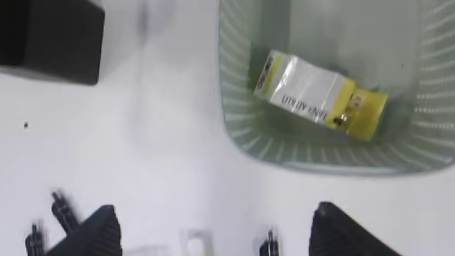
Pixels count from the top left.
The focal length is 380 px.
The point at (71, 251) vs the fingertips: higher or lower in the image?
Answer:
lower
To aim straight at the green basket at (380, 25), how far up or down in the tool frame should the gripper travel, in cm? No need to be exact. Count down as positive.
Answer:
-3
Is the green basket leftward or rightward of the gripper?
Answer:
right
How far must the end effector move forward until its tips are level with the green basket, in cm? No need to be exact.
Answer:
21
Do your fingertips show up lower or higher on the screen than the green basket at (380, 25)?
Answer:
lower
